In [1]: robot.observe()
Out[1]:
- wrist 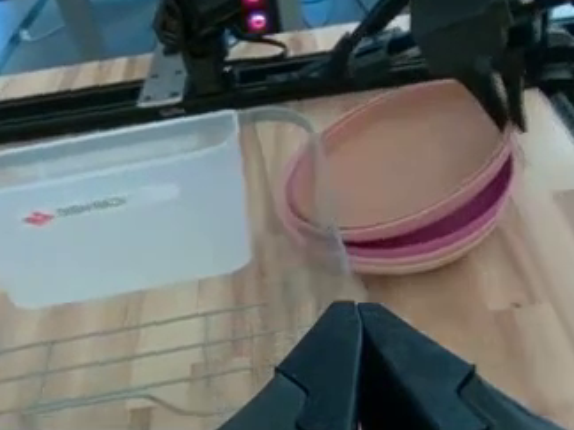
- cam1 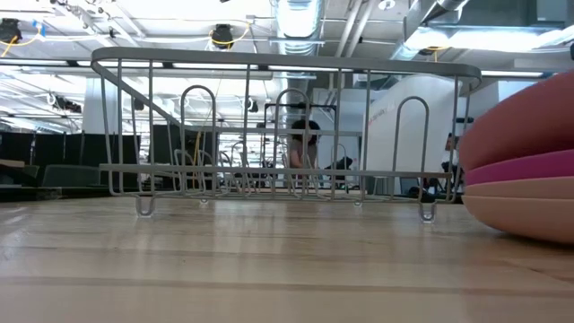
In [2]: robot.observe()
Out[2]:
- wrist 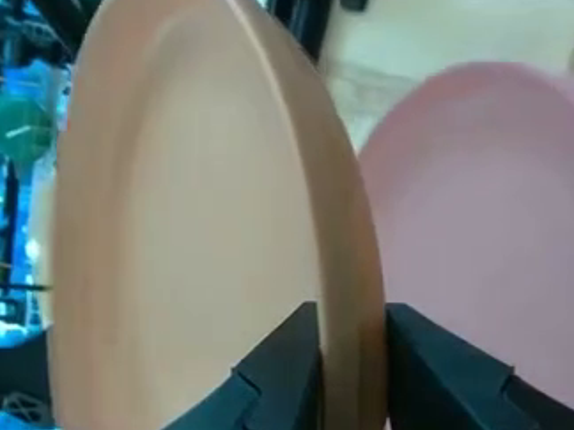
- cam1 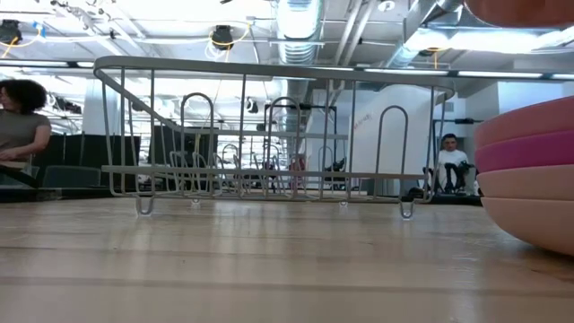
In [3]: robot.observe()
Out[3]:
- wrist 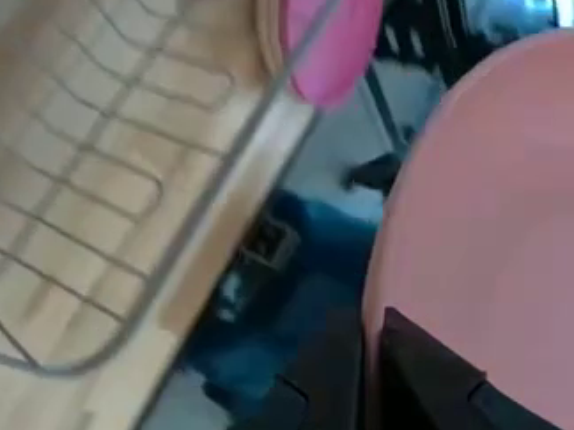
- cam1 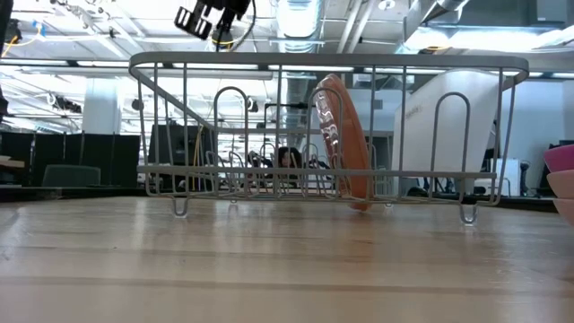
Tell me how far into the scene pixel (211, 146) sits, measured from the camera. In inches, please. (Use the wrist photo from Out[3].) 21.4 in
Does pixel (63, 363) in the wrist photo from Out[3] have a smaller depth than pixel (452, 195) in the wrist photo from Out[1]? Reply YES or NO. NO
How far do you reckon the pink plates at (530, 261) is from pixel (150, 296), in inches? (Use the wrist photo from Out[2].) 6.2 in
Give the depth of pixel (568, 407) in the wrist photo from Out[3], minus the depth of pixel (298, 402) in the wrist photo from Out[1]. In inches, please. 3.0 in
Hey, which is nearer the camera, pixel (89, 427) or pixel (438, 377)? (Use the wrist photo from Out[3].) Pixel (438, 377)
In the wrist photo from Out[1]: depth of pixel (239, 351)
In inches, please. 16.6 in
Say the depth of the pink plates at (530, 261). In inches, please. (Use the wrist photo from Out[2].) 9.4 in
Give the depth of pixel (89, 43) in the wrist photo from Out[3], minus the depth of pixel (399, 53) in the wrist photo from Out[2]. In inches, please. 2.2 in
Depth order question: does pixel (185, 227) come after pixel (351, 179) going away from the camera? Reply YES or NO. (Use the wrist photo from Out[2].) YES
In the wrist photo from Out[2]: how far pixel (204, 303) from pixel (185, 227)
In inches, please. 1.0 in
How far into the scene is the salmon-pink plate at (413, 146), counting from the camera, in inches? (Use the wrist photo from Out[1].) 19.3 in
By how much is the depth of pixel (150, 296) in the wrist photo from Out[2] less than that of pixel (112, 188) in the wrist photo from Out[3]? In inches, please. 10.1 in
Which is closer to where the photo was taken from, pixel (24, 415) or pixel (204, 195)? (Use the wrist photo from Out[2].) Pixel (204, 195)
